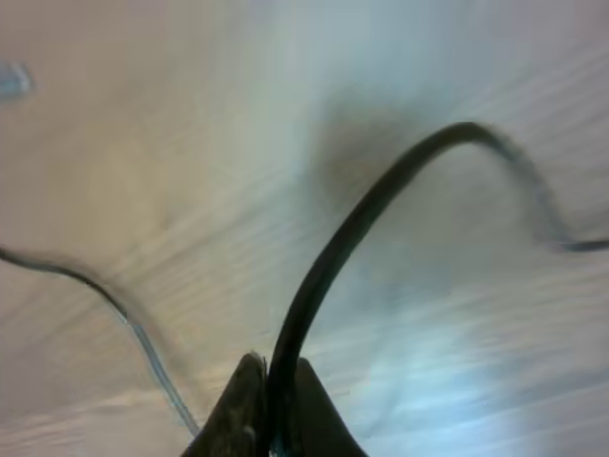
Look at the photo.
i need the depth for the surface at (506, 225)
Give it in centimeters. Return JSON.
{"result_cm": 25.7}
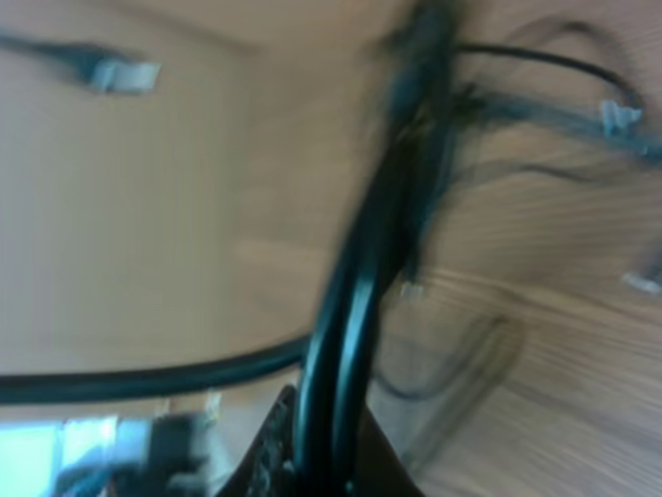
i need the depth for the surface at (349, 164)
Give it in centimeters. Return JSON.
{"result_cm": 56.1}
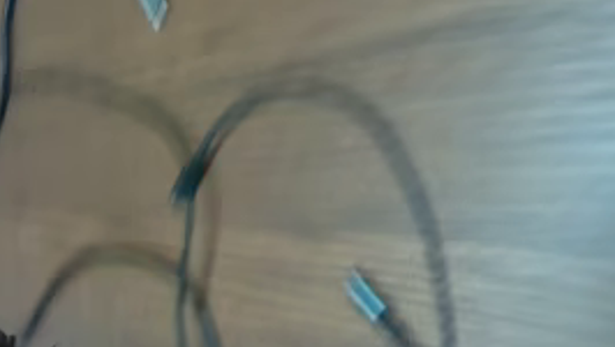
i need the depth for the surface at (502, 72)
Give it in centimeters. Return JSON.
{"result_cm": 37.2}
